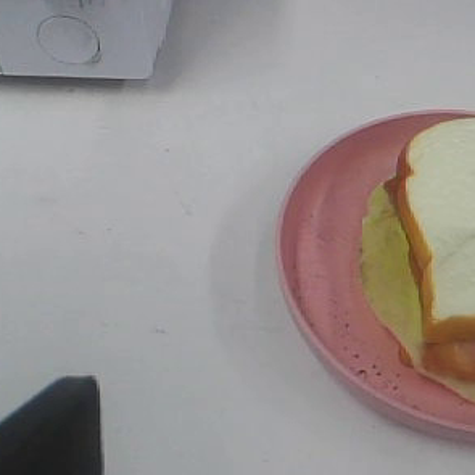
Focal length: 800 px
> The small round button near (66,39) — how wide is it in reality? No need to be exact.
Around 4 centimeters, I'd say.
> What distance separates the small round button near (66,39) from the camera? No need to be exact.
About 49 centimeters from the camera.
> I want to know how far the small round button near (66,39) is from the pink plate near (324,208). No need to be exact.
19 centimeters
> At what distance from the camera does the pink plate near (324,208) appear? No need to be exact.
The camera is 45 centimeters from the pink plate near (324,208).
